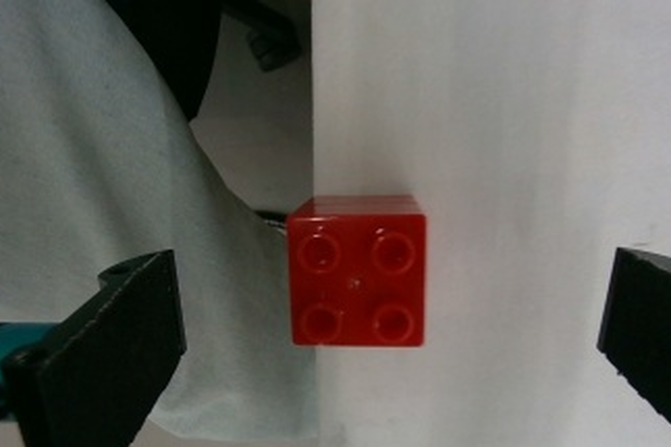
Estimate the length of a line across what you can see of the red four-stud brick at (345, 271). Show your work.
True size ~ 3.1 cm
Endpoints: (289, 271), (424, 271)
Size in the image = 424 - 289 = 135 px
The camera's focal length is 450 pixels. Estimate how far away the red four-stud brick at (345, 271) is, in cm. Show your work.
Depth = focal length * true size / size in the image = 450 * 3.1 / 135 = 10.3 cm
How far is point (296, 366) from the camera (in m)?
0.277
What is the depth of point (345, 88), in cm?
12.9
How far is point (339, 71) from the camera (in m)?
0.128
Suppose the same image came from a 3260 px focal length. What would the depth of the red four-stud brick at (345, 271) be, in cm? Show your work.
Depth = focal length * true size / size in the image = 3260 * 3.1 / 135 = 74.9 cm
